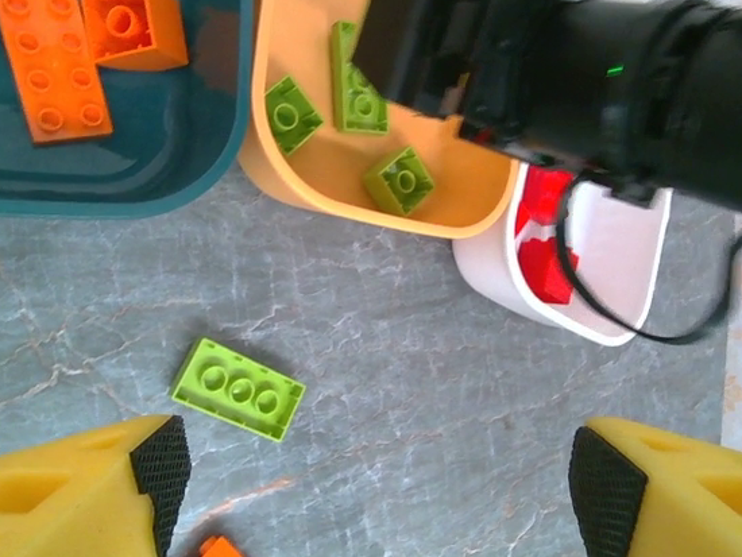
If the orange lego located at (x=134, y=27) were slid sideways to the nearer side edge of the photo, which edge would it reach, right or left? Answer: Left.
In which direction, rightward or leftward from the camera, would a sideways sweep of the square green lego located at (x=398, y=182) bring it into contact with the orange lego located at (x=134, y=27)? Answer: Leftward.
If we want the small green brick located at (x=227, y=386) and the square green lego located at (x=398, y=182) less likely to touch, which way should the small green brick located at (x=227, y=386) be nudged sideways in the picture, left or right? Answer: Left.
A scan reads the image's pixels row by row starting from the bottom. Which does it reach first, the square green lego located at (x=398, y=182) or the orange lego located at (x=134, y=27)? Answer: The square green lego.
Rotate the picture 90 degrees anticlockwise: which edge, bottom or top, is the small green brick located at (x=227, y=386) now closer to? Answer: Bottom.
